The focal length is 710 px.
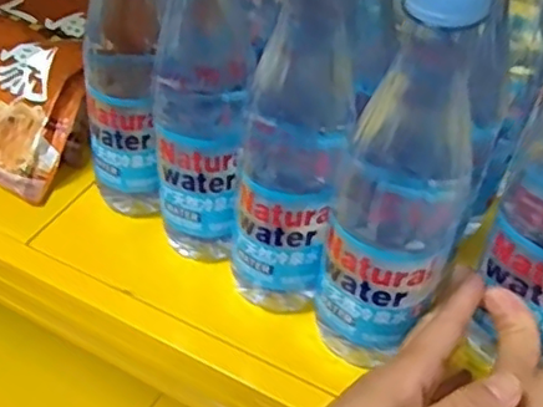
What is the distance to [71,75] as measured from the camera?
0.52 meters

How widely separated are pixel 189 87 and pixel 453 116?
15.6 centimetres

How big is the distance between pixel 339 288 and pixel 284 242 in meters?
0.04

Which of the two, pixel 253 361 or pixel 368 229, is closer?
pixel 368 229

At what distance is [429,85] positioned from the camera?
33.4 cm

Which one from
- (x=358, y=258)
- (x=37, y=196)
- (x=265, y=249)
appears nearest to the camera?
(x=358, y=258)

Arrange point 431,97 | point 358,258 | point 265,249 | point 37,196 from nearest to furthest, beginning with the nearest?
1. point 431,97
2. point 358,258
3. point 265,249
4. point 37,196

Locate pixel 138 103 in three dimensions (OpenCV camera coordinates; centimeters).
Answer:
(-8.4, -6.3, 44.7)

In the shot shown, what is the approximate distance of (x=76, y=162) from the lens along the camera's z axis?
554 mm

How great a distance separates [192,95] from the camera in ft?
1.39

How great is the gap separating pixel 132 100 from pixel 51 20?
184mm

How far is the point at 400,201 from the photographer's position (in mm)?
347

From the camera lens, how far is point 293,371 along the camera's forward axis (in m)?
0.43

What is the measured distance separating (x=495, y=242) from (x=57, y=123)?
1.017 ft

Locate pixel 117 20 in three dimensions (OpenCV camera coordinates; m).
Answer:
(-0.093, -0.111, 0.423)

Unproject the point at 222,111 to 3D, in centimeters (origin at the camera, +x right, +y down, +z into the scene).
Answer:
(-2.9, -5.4, 42.1)

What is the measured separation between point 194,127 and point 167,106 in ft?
0.07

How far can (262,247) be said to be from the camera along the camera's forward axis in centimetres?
41.5

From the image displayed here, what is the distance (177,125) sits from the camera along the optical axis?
0.43 meters

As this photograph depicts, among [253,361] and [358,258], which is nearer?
[358,258]

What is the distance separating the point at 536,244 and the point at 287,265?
129 mm

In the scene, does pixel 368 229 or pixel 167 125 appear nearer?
pixel 368 229

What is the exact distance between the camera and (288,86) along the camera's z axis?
394mm
